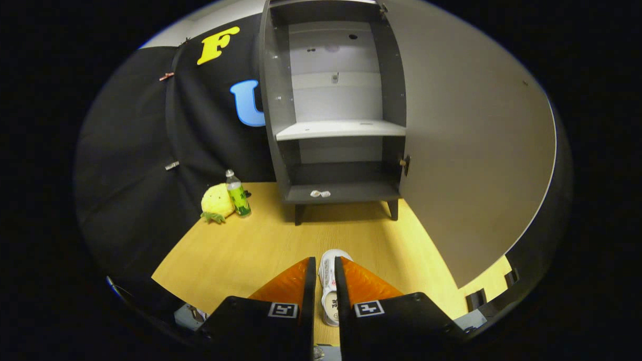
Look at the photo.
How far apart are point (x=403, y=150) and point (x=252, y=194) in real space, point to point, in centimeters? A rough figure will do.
68 cm
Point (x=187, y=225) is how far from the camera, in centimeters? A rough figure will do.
74 cm
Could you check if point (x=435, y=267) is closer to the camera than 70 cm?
Yes
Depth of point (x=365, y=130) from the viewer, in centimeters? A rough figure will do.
40 cm
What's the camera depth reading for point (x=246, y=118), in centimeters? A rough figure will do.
72 cm
